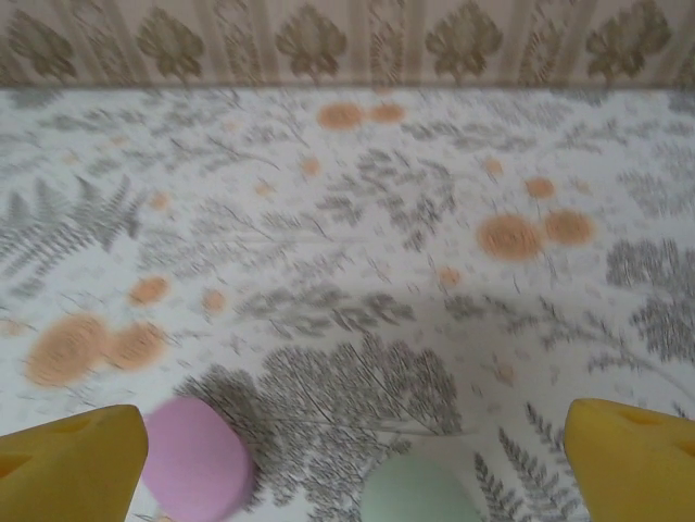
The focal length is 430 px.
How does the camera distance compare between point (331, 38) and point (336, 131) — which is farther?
point (331, 38)

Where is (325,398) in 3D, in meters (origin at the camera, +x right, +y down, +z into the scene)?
(-0.013, 0.073, 0.223)

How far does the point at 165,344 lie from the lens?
0.25 meters

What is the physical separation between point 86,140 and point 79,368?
22.4 centimetres

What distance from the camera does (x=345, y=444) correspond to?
0.21 metres

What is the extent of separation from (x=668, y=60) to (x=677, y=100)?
0.170 feet

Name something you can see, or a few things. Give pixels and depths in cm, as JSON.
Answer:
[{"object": "mint-teal case", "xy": [420, 491], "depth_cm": 17.4}, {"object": "pink case", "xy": [198, 458], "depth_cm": 18.7}]

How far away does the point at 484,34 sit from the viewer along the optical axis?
0.38 metres

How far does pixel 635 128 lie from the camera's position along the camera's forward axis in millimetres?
337

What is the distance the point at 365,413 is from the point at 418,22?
0.34 metres

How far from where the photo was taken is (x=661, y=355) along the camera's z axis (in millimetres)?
226

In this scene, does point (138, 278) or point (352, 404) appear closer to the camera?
point (352, 404)

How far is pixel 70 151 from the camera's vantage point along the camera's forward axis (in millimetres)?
362

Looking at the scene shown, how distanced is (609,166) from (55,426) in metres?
0.36

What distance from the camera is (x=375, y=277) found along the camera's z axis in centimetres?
26.7

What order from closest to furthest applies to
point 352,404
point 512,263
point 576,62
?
point 352,404 → point 512,263 → point 576,62

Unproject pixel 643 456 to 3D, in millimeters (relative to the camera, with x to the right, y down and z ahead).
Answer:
(49, 33, 70)

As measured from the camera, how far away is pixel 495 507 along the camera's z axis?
0.19 m
